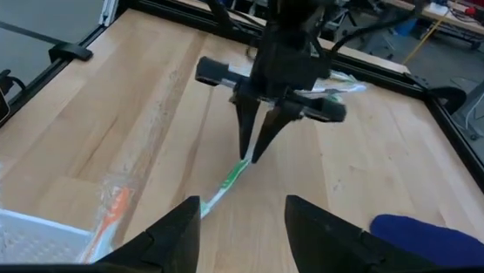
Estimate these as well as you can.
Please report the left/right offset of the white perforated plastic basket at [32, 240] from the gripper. 13.8 cm left
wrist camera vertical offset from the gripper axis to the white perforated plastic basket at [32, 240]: 6.6 cm down
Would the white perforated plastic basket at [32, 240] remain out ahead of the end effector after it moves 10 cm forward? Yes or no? no
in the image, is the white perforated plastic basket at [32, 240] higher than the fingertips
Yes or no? no
